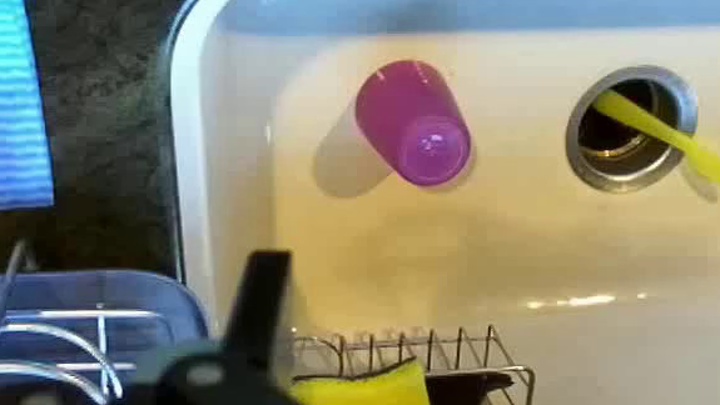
The spot at <401, 121> is how far from the camera, in millimetres? No need to be exact. Spell it out.
Six hundred thirty-nine millimetres.
Can you tell how far the spot at <396, 13> is from the camera, in millimetres? No need to be exact. Spell it out.
Six hundred seventy-three millimetres.
What's nearer the camera in this picture, the spot at <336, 13> or the spot at <701, 293>?
The spot at <336, 13>.
From the viewpoint of this shot, is the spot at <663, 259> under 1600 millimetres away? (Y/N)
Y.
What depth does the camera see the spot at <715, 326> at, in millimetres? No need to be exact. Spell it out.
Eight hundred seventeen millimetres.
Looking at this photo, what's the depth of the spot at <218, 24>, in millimetres? No need to be exact. Spell it out.
Five hundred eight millimetres.
What distance separates the spot at <336, 13> from the spot at <663, 259>, in millimetres? No need to be exact. Spell it out.
Three hundred seventy-seven millimetres.
